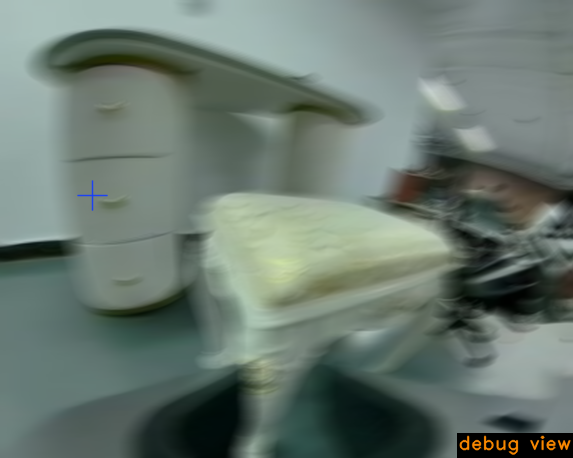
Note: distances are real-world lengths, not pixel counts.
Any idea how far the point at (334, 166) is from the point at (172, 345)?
A string stretched from the point at (334, 166) to the point at (172, 345) would measure 86.9 cm.
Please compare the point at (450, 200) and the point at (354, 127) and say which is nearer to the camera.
Comparing the point at (450, 200) with the point at (354, 127), the nearer to the camera is the point at (354, 127).
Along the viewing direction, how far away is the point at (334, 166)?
The point at (334, 166) lies at roughly 85.8 cm from the camera.
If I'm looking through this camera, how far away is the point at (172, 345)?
From the look of it, the point at (172, 345) is 40.8 cm from the camera.
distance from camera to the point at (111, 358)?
The point at (111, 358) has a depth from the camera of 31.5 cm.
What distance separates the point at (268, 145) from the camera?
Along the camera's viewing axis, the point at (268, 145) is 115.3 cm out.
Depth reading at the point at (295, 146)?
In this image, the depth of the point at (295, 146) is roughly 83.7 cm.
